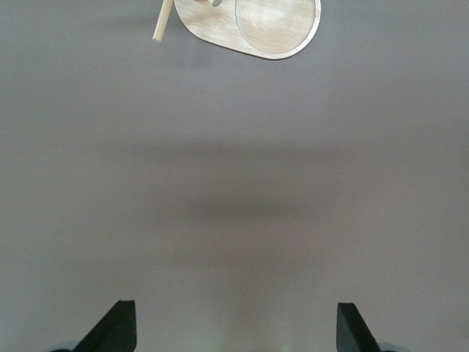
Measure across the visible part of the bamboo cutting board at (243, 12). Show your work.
Real size ≈ 20.8 cm
Edge pixels: (178, 12), (319, 12)
Apparent size = 319 − 178 = 141 px
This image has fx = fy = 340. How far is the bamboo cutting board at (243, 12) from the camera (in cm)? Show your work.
Depth = focal length × real size ÷ apparent size = 340 × 20.8 ÷ 141 = 50.2 cm
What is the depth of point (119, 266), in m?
0.630
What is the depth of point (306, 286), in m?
0.652
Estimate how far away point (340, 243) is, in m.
0.625
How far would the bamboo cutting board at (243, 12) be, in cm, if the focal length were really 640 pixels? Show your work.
Depth = focal length × real size ÷ apparent size = 640 × 20.8 ÷ 141 = 94.4 cm
